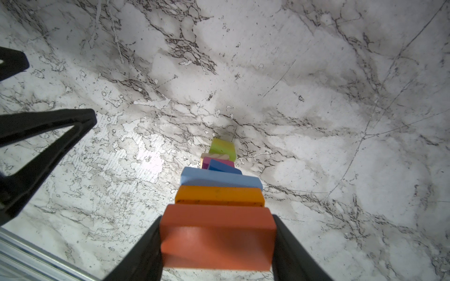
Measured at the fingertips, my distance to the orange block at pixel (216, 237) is 1.4 cm.
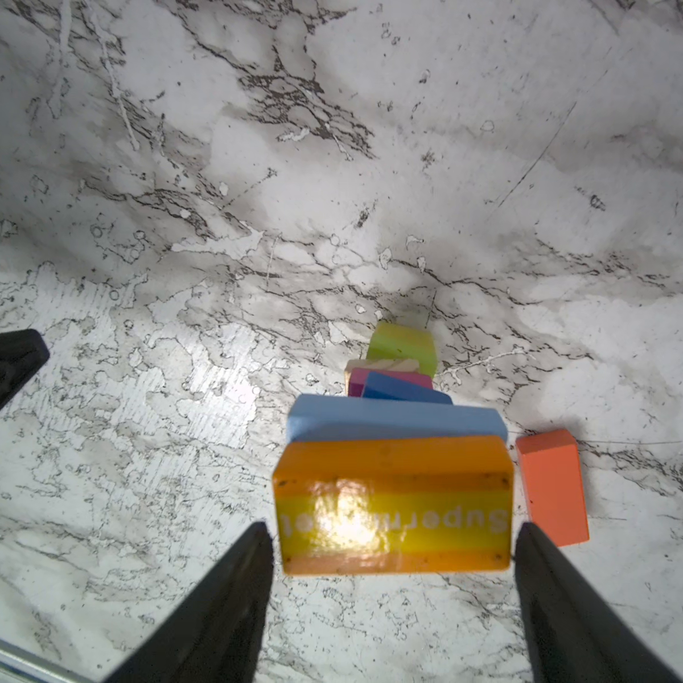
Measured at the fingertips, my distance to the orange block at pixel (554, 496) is 15.0 cm.
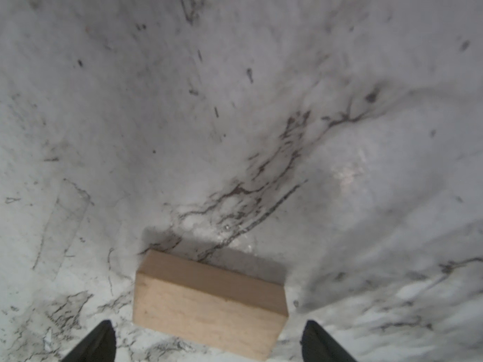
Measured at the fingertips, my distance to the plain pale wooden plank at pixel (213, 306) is 1.4 cm.
